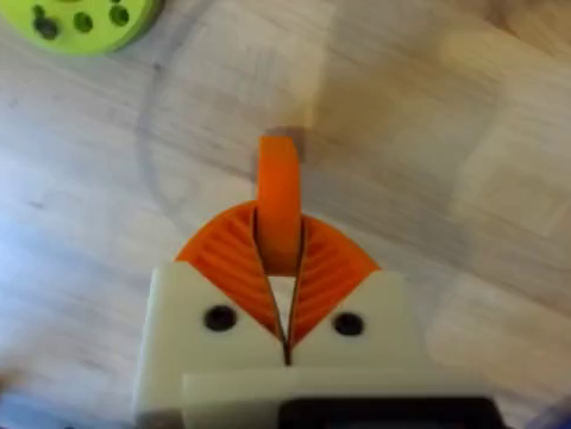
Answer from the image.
the lime-green disc at <71, 18> depth value ... 21.5 cm
range to the spot at <32, 67> ... 24.4 cm
depth reading for the spot at <265, 389> ... 11.3 cm
nearer item, the spot at <240, 316> vs the spot at <290, 247> ... The spot at <240, 316>
distance from camera to the spot at <118, 29> ... 21.6 cm
